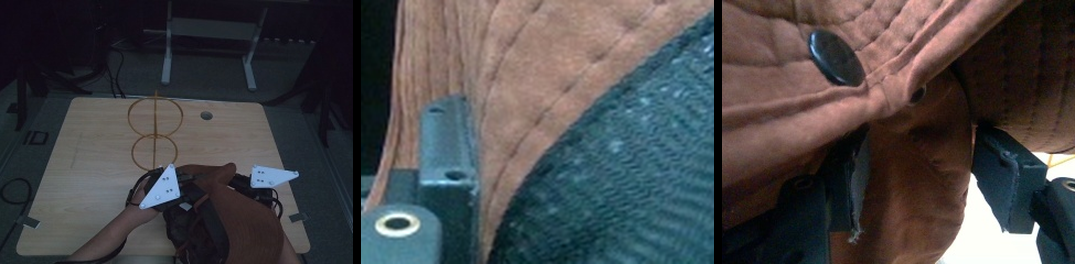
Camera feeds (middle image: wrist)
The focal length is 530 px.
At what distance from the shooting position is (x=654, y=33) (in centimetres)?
8.2

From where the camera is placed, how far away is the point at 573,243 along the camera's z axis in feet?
0.228

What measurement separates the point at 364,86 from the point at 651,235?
154.2cm

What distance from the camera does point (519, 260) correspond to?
73mm

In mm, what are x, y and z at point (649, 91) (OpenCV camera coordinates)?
(14, -5, 74)

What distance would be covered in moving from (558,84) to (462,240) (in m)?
0.031

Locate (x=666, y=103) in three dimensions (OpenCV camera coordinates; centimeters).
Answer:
(1.6, -0.4, 7.3)

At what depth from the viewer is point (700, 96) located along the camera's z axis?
0.072 m

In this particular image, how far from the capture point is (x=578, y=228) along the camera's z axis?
70 mm

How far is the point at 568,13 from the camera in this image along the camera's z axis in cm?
8.7

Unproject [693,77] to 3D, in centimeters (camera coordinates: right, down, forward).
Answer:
(1.9, -0.7, 7.3)

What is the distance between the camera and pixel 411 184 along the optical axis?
97mm

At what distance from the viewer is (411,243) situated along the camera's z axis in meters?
0.072

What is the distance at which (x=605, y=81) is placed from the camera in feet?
0.274

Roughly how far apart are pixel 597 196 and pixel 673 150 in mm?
11
